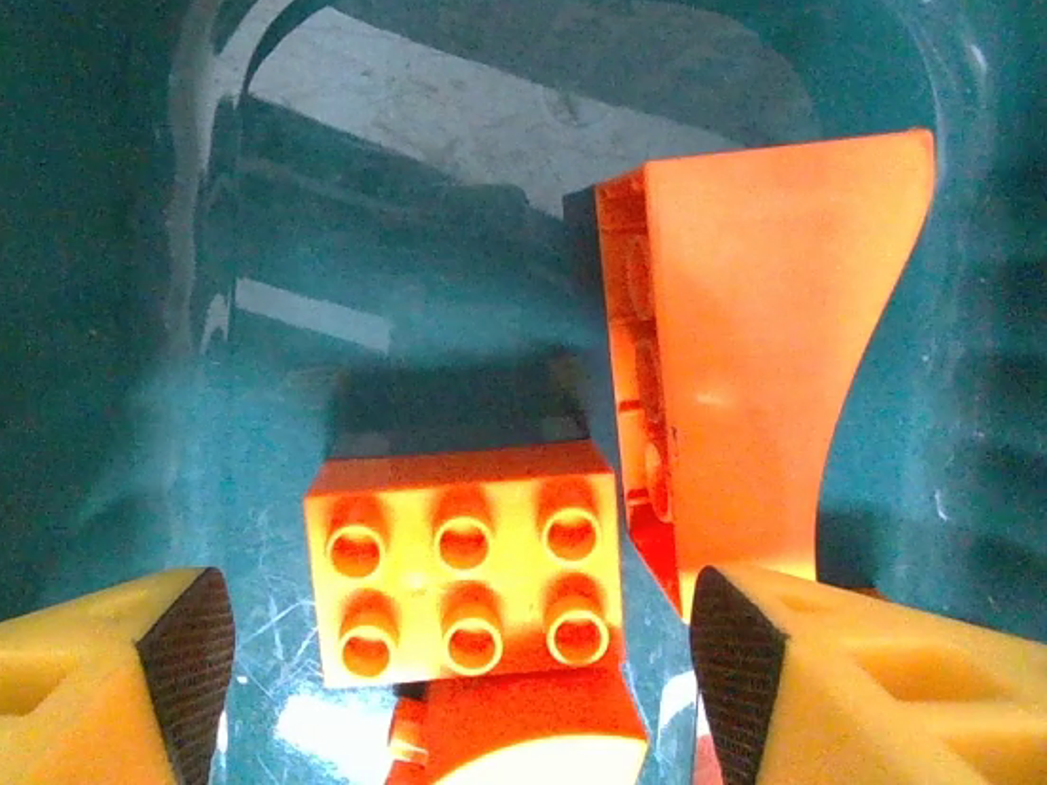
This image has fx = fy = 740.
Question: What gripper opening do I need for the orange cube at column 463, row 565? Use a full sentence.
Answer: The true width of the orange cube at column 463, row 565 is 4.7 centimetres.

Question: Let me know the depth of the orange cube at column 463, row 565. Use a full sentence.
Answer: The distance from the camera to the orange cube at column 463, row 565 comes out to 11.0 centimetres.

